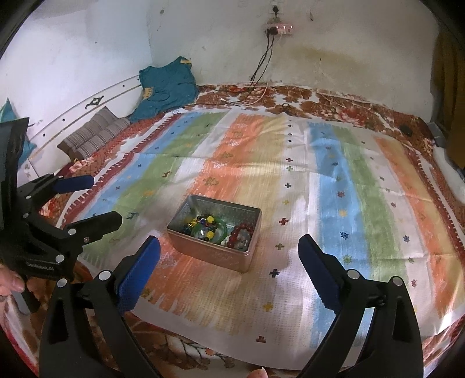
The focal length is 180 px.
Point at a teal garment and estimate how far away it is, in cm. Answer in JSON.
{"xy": [171, 87], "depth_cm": 94.4}
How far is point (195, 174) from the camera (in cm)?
47.3
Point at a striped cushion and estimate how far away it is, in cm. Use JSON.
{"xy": [104, 117], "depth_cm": 74.6}
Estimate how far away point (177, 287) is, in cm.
24.9
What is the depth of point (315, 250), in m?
0.09
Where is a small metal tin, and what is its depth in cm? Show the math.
Pixel: (234, 214)
Endpoints: (204, 261), (221, 200)
Size in pixels = √((221 - 204)² + (261 - 200)²) = 63 px
Actual size ≈ 11.1 cm
Distance from the camera = focal length × actual size / size in pixels = 180 × 11.1 / 63 = 31.7 cm
